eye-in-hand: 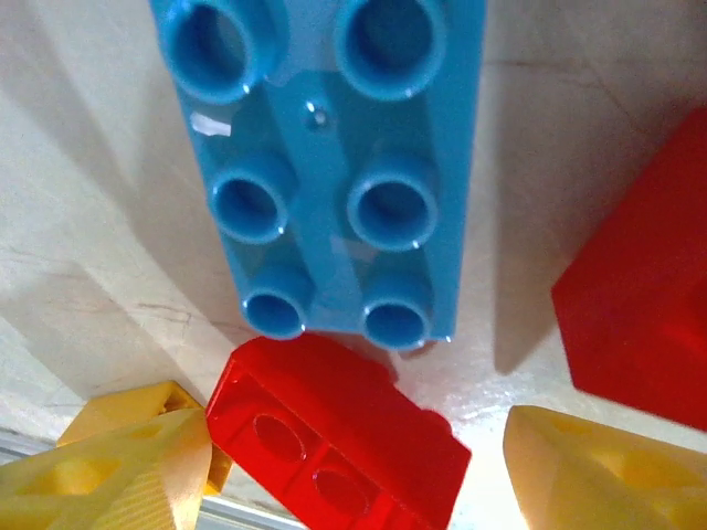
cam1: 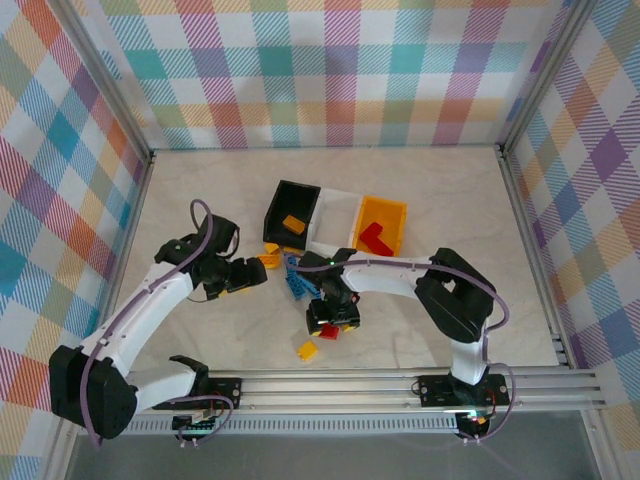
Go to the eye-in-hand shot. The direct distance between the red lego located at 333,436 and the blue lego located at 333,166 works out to 52mm.
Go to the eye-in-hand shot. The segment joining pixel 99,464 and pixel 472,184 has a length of 75mm.
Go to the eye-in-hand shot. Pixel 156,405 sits 112mm from the camera.
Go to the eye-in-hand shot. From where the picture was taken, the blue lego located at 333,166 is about 46mm away.
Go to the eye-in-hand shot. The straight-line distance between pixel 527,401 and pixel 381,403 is 33mm.
